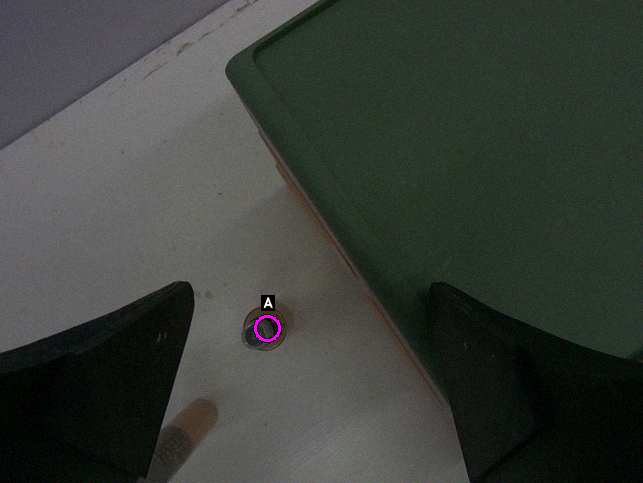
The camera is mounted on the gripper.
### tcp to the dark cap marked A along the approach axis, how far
Along where the gripper points, the separation between its tips and the dark cap marked A is 5.4 centimetres.

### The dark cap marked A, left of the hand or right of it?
To center on the dark cap marked A, the arm must translate left.

